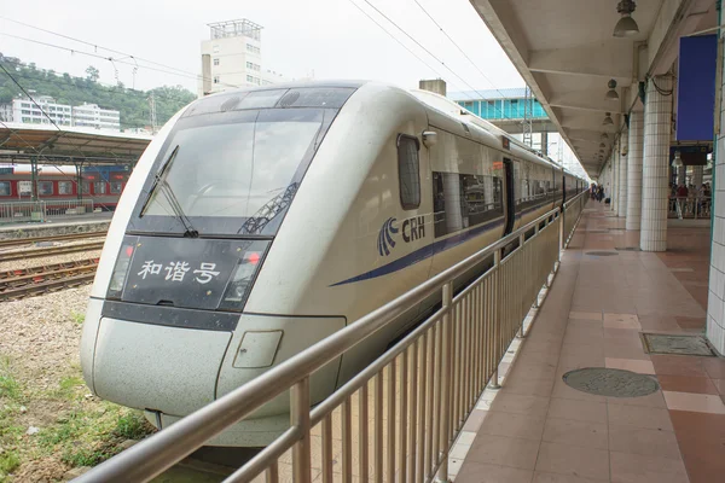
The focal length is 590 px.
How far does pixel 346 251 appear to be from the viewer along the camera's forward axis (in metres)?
4.30

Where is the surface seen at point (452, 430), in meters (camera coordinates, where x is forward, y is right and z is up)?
(3.10, 0.48, -1.00)

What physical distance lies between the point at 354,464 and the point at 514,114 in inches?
1549

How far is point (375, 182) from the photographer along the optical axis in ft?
15.3

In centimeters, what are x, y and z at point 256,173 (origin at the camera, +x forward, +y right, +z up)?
(458, -83, 53)

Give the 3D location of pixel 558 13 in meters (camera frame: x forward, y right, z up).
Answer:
(11.17, 3.74, 4.34)

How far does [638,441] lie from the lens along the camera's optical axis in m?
3.50

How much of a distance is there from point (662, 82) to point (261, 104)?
1085 centimetres

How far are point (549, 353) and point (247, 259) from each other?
295cm

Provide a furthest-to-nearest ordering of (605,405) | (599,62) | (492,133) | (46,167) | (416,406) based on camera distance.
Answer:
1. (46,167)
2. (599,62)
3. (492,133)
4. (605,405)
5. (416,406)

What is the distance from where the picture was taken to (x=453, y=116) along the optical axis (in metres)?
7.30

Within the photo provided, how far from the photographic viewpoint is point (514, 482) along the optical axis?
3.05m

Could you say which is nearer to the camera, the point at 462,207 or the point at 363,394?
the point at 363,394

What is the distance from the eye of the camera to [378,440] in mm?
2070

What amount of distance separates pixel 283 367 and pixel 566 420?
296 centimetres

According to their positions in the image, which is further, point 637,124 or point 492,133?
point 637,124

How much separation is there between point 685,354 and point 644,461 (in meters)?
2.44

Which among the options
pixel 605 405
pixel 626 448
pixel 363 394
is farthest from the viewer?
pixel 605 405

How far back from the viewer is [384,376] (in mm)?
2160

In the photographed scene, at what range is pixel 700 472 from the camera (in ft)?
10.2

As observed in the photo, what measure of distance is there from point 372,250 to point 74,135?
2034 cm

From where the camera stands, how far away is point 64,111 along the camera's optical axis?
67000 mm

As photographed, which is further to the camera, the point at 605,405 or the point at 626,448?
the point at 605,405
